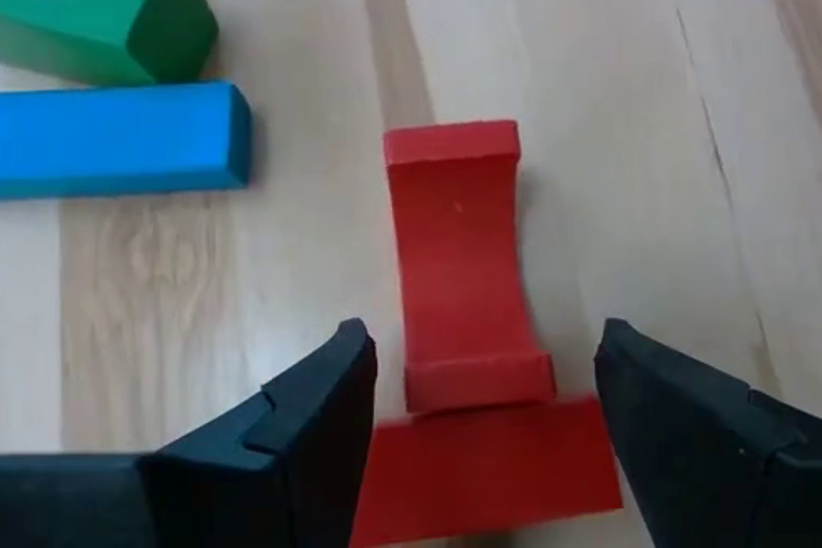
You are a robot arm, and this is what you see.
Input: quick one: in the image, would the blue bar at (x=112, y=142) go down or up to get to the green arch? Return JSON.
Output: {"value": "up"}
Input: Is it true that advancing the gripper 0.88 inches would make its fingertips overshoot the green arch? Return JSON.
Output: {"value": false}
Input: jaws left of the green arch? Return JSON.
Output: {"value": false}
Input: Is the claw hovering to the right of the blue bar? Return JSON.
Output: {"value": true}
